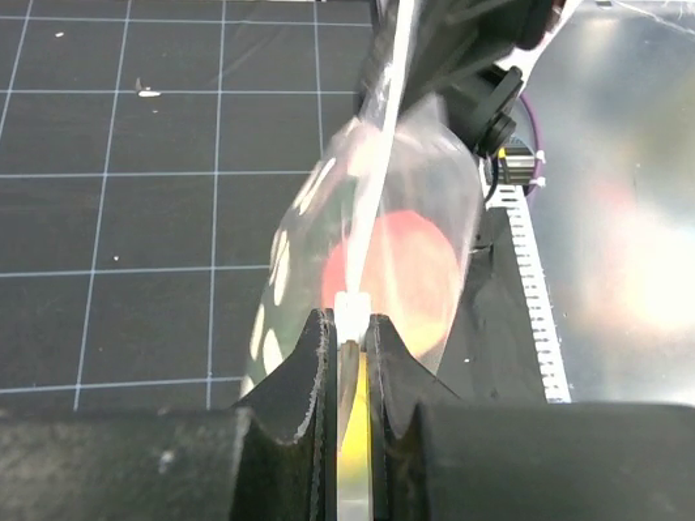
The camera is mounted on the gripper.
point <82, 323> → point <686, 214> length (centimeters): 61.9
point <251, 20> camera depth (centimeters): 60.9
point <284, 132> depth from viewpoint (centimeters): 55.1
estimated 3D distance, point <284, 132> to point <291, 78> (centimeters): 7.4
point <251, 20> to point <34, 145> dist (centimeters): 27.7
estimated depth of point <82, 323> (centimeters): 45.7
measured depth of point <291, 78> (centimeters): 57.9
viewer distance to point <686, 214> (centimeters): 54.4
